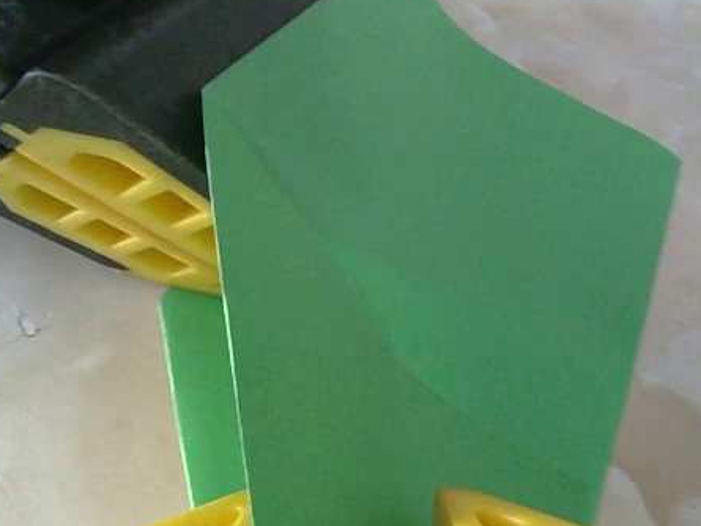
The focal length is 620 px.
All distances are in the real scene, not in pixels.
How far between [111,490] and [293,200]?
6.2cm

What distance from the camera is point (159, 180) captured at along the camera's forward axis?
0.307 feet

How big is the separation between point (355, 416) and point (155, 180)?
46 mm

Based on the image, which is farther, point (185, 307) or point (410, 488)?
point (185, 307)

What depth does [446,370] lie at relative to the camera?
0.362 ft

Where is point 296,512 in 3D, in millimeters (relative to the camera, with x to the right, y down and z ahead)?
(-7, 32, 78)

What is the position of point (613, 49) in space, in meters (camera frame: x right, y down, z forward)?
(0.086, -0.070, 0.204)

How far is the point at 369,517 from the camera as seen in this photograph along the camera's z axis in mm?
83

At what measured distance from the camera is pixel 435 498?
8.9 centimetres

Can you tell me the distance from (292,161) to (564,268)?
65 millimetres

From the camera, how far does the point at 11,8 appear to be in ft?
0.262

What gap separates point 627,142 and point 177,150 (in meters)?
0.122

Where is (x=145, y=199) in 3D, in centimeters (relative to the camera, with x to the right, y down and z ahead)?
(-3.4, -1.0, 10.3)

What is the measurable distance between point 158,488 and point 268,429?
0.144ft

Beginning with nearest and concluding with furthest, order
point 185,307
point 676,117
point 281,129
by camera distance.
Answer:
point 281,129 < point 185,307 < point 676,117

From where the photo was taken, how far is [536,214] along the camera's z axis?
0.133 meters

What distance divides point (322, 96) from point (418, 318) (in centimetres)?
4.2

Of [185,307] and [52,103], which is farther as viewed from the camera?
[185,307]

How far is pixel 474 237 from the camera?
0.123 metres

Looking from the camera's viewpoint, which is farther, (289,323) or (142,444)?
(142,444)

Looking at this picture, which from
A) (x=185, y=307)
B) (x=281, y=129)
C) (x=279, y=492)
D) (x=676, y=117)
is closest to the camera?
(x=279, y=492)

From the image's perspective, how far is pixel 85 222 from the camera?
113mm

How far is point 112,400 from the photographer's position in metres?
0.121
